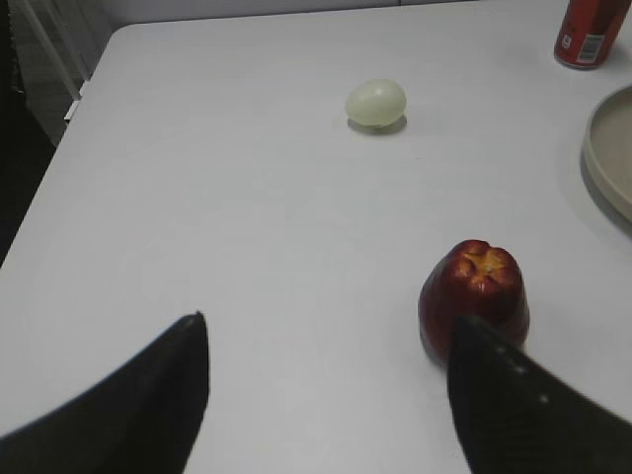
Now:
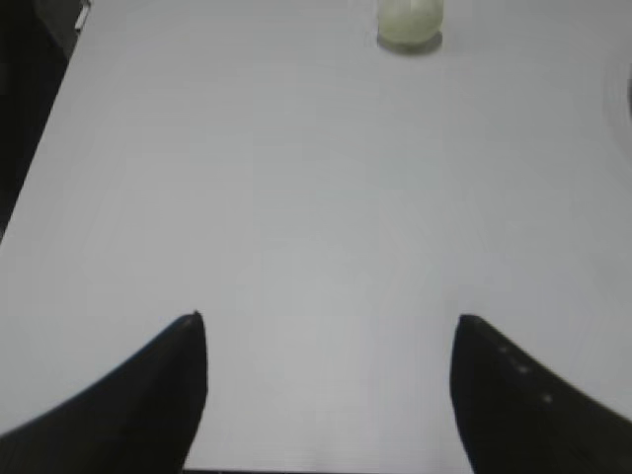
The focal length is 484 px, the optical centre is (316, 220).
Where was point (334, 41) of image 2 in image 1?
[308, 125]
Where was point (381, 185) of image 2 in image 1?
[355, 255]
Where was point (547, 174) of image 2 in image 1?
[510, 242]
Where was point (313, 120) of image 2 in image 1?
[289, 197]
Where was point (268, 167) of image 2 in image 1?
[246, 241]
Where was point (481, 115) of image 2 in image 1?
[446, 188]
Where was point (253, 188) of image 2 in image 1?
[231, 261]
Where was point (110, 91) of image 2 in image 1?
[96, 174]
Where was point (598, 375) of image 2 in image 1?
hidden
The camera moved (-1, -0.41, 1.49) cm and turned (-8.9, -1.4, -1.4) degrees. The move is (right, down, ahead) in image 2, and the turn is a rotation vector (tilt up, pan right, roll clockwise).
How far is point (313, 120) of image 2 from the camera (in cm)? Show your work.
In image 1: (289, 197)
Lens distortion: small
With the camera's turn undone = (289, 197) rotated by (8.9, 1.4, 1.4) degrees = (302, 120)
Parallax in x = 302 - 313 = -11 px
Pixels from centre = 302 - 316 = -14 px
Depth = (focal length × move right - pixels from centre × move ahead) / parallax = (484 × (-1) - (-14) × 1.49) / (-11) = (-484 - (-20.86)) / (-11) = -463.14 / (-11) = 42.1 cm
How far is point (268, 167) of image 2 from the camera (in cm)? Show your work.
In image 1: (246, 241)
Lens distortion: small
With the camera's turn undone = (246, 241) rotated by (8.9, 1.4, 1.4) degrees = (258, 164)
Parallax in x = 258 - 268 = -10 px
Pixels from centre = 258 - 316 = -58 px
Depth = (focal length × move right - pixels from centre × move ahead) / parallax = (484 × (-1) - (-58) × 1.49) / (-10) = (-484 - (-86.42)) / (-10) = -397.58 / (-10) = 39.8 cm
